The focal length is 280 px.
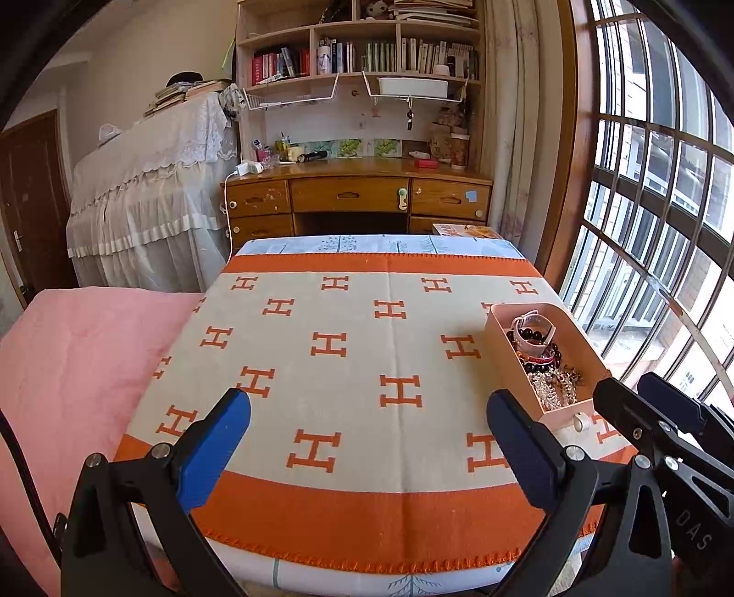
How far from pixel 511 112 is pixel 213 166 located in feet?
4.399

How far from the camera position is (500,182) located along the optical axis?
94.9 centimetres

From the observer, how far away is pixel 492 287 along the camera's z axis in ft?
1.526

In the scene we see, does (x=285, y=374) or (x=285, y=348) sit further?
(x=285, y=348)

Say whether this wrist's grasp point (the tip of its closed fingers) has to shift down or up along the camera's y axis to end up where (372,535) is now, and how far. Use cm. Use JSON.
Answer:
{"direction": "down", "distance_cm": 15.1}

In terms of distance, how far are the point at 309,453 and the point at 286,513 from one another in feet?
0.216

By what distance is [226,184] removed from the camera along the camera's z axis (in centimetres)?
105.0

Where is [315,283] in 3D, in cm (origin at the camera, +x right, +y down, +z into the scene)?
(-8.7, -4.8, 48.2)

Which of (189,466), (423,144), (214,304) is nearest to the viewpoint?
(189,466)

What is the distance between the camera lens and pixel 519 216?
991 millimetres

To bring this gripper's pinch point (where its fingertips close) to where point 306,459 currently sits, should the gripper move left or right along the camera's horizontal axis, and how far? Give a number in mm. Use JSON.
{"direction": "left", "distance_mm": 56}

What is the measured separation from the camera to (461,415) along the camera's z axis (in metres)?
0.274

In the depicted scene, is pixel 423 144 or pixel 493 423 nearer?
pixel 493 423

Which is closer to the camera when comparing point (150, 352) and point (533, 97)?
point (150, 352)

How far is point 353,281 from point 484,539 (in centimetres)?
42.2

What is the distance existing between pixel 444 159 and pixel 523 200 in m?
0.503

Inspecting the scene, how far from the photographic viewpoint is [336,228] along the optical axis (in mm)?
1211

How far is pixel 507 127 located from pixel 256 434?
1.185 meters

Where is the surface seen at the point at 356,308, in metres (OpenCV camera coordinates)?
(-0.013, -0.004, 0.424)

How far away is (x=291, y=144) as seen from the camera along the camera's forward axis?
1389mm

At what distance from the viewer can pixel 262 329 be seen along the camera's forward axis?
0.390 m

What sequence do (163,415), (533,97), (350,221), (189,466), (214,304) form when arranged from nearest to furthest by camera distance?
(189,466) < (163,415) < (214,304) < (533,97) < (350,221)

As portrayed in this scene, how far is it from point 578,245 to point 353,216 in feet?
2.992

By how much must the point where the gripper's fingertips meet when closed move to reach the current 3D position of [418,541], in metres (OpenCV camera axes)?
(0.044, 0.155, 0.043)

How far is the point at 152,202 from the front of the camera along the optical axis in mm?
1013

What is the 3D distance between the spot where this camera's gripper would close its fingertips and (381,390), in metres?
0.185

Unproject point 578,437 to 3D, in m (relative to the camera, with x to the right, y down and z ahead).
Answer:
(0.241, 0.142, 0.228)
